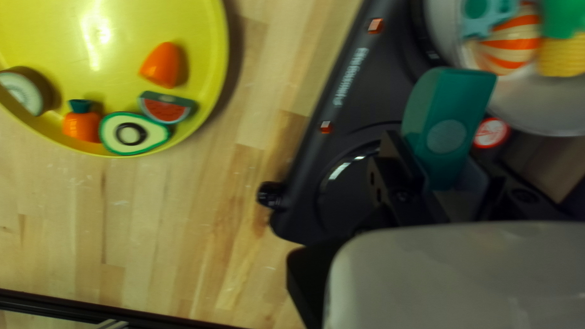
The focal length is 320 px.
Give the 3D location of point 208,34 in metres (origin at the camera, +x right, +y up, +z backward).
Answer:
(-0.080, 0.126, -0.319)

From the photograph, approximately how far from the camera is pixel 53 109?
0.35m

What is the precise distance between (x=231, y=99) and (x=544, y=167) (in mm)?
393

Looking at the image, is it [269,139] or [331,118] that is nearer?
[331,118]

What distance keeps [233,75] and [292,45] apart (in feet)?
0.23

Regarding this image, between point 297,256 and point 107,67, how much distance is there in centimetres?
32.7

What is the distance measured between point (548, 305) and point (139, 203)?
17.14 inches

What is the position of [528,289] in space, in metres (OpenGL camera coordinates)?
(0.047, -0.025, -0.063)

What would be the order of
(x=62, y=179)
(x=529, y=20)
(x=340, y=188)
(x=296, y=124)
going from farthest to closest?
1. (x=62, y=179)
2. (x=296, y=124)
3. (x=340, y=188)
4. (x=529, y=20)

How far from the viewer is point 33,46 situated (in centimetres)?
32.0

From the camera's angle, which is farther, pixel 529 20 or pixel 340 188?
pixel 340 188

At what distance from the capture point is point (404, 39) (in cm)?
26.8

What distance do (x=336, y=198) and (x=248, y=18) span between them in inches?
7.82

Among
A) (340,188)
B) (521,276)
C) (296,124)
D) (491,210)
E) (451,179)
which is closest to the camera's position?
(521,276)

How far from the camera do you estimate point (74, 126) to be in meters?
0.33

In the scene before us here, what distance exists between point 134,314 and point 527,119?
1.890 ft

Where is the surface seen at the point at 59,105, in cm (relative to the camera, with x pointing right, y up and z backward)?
(-24.9, 6.2, -34.9)

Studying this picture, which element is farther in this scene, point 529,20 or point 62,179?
point 62,179

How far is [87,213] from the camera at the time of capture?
0.42 meters

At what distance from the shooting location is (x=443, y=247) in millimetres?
73

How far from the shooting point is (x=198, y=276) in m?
0.49

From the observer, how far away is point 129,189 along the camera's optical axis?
0.41 metres

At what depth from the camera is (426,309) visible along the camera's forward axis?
61mm
